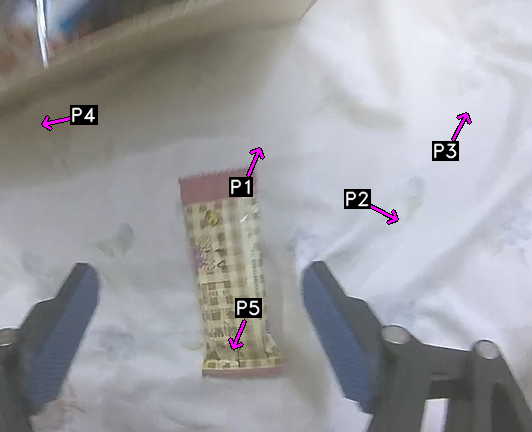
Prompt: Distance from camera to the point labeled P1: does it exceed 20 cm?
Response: no

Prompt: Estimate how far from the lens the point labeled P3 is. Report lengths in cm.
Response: 14.4 cm

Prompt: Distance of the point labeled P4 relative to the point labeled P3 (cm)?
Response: 23.2 cm

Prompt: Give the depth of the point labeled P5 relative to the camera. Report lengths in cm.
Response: 15.1 cm

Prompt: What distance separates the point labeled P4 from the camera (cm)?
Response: 16.6 cm

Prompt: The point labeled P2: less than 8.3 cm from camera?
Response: no

